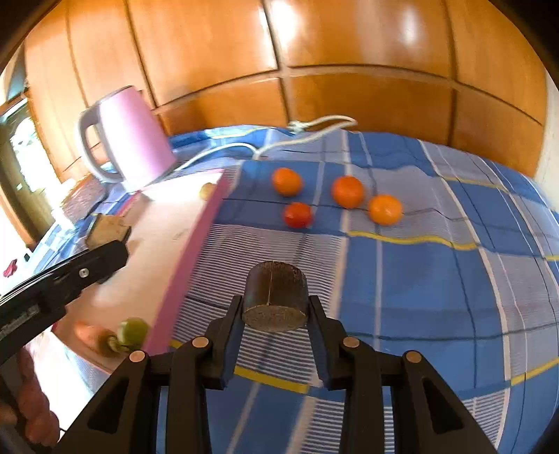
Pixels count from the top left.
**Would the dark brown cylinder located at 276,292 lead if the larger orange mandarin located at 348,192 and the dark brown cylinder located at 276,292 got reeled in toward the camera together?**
Yes

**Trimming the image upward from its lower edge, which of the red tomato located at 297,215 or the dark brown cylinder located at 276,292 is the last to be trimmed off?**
The red tomato

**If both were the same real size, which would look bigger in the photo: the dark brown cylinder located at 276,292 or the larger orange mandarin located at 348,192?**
The dark brown cylinder

